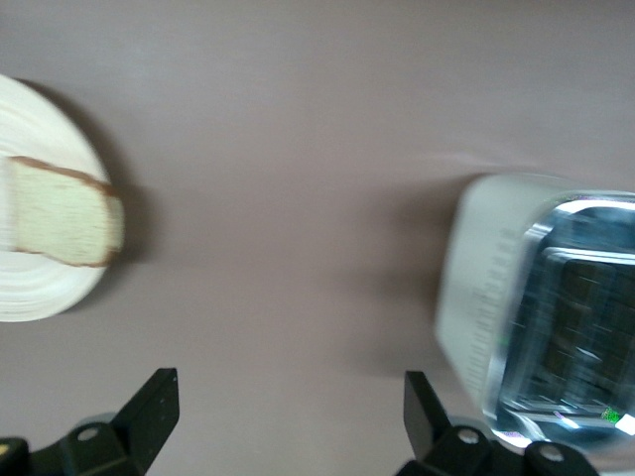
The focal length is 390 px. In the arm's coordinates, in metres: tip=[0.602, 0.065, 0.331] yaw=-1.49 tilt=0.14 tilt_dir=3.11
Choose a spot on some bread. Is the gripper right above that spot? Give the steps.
Bread: at (66, 212)
Going straight down, the gripper lands at: (312, 221)
Gap right in the image ~ -0.278 m
Gap up in the image ~ 0.025 m
Image right, in the arm's axes = (cos(yaw), sin(yaw)) = (cos(-1.49), sin(-1.49)) = (0.081, -0.997)
Image up, in the arm's axes = (-sin(yaw), cos(yaw)) = (0.997, 0.081)
Move = gap right * image right + gap up * image up = -0.278 * (0.081, -0.997) + 0.025 * (0.997, 0.081) = (0.002, 0.279) m
Goal = tip + move = (0.602, 0.065) + (0.002, 0.279) = (0.604, 0.344) m
Length of the move = sqrt(0.002**2 + 0.279**2) = 0.279 m
Lined up (within 0.02 m)? 0.279 >= 0.02, so no
